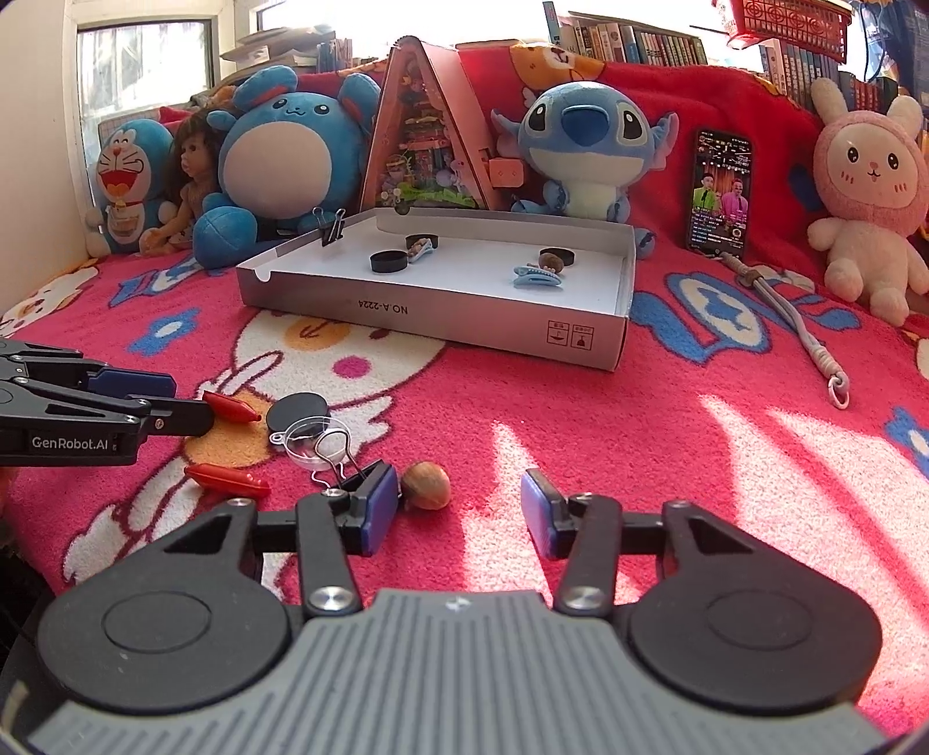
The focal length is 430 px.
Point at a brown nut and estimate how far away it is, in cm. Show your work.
Pixel: (425, 494)
Endpoints: (425, 461), (425, 510)
Span in pixels = 510 − 461 = 49 px
Actual span ≈ 2.0 cm
Depth = focal length × actual span / span in pixels = 430 × 2.0 / 49 = 17.6 cm
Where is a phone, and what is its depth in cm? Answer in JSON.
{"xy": [720, 194], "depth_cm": 42.1}
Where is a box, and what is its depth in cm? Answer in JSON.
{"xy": [440, 324], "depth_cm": 26.8}
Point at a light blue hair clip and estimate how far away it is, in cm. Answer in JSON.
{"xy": [536, 274], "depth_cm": 33.8}
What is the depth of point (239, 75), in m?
0.51
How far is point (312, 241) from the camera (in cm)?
40.5
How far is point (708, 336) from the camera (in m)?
0.27
